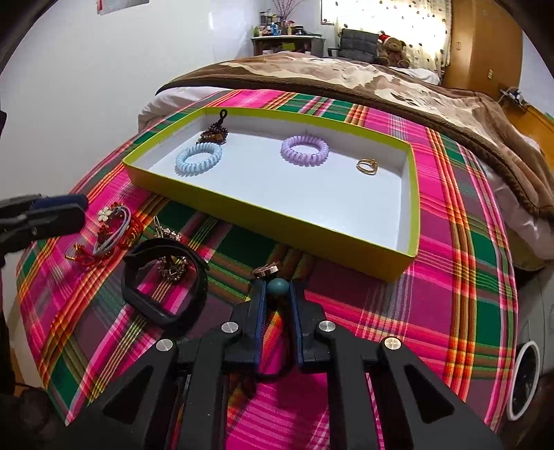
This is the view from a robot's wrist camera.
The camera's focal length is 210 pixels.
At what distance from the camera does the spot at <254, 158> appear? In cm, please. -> 21.3
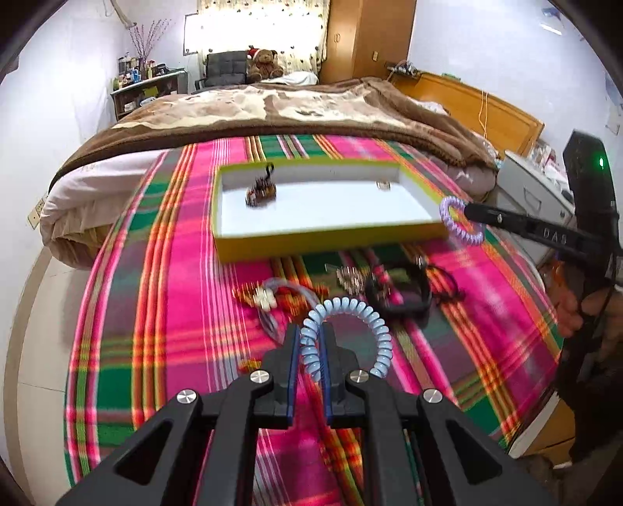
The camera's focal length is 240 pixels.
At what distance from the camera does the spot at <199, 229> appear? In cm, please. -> 23.9
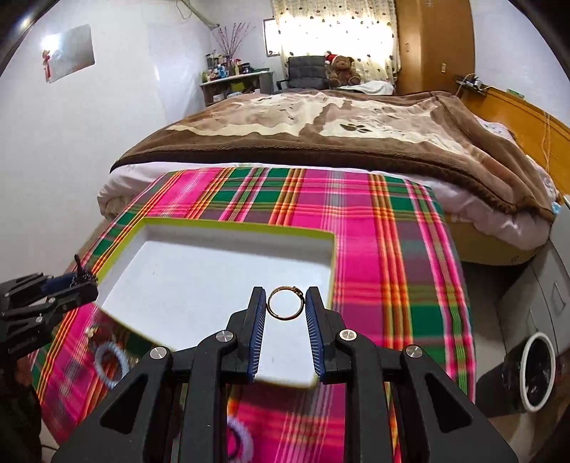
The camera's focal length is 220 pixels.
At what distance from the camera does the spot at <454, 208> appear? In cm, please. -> 41.9
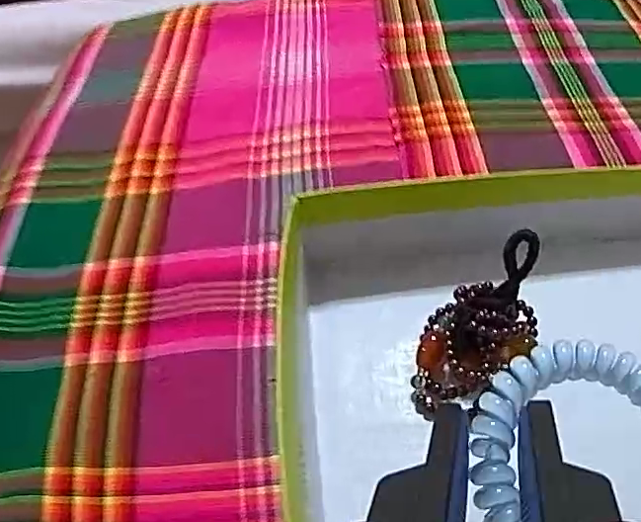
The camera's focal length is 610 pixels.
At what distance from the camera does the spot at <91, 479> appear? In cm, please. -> 16.6
